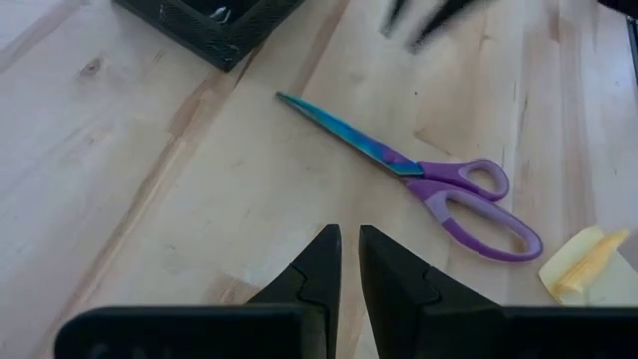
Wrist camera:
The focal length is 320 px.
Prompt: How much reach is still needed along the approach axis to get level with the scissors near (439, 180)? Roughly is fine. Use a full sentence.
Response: Moving straight along its axis, the tool tip reaches the level of the scissors near (439, 180) after 5 inches.

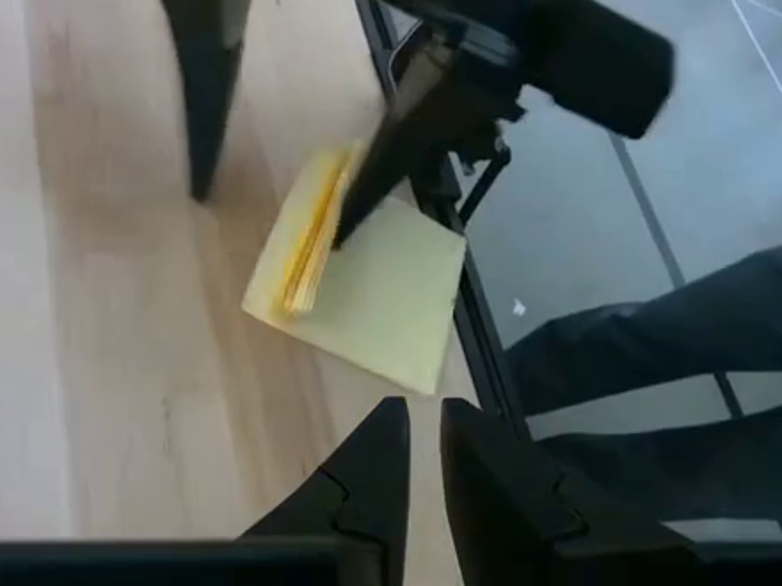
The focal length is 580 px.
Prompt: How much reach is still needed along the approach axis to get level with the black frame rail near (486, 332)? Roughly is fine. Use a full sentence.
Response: Moving straight along its axis, the tool tip reaches the level of the black frame rail near (486, 332) after 5 inches.

